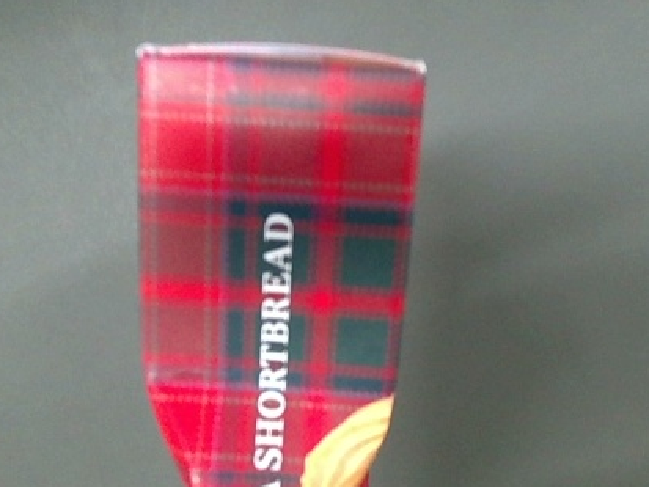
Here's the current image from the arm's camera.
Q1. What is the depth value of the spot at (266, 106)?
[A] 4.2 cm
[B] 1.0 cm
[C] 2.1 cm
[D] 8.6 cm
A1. [D] 8.6 cm

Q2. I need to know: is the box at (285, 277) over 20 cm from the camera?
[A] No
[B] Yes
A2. [A] No

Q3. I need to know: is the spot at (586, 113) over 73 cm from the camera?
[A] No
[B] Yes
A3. [A] No

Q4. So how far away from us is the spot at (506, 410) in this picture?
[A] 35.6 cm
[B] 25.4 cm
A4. [A] 35.6 cm

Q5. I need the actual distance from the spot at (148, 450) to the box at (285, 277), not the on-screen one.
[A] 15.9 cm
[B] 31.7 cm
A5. [B] 31.7 cm

